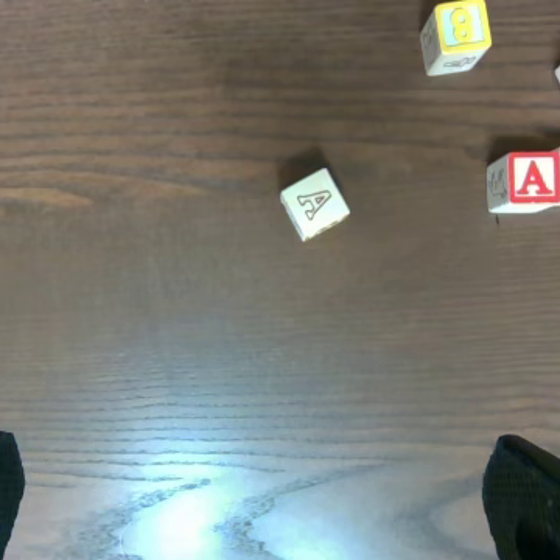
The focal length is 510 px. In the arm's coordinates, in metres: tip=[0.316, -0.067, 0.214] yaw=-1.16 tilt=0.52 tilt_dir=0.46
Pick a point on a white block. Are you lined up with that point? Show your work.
White block: pixel (311, 199)
Spot straight below the gripper: (255, 356)
Gap right in the picture ≈ 0.031 m
Gap up in the picture ≈ 0.092 m
Picture right, in the arm's axes = (cos(yaw), sin(yaw)) = (cos(-1.16), sin(-1.16)) = (0.399, -0.917)
Picture up, in the arm's axes = (-sin(yaw), cos(yaw)) = (0.917, 0.399)
Move = gap right × picture right + gap up × picture up = 0.031 × (0.399, -0.917) + 0.092 × (0.917, 0.399) = (0.097, 0.008) m
Goal = tip + move = (0.316, -0.067) + (0.097, 0.008) = (0.413, -0.059) m
Distance to move = √(0.097² + 0.008²) = 0.097 m
Lined up (within 0.02 m)? 0.097 ≥ 0.02, so no
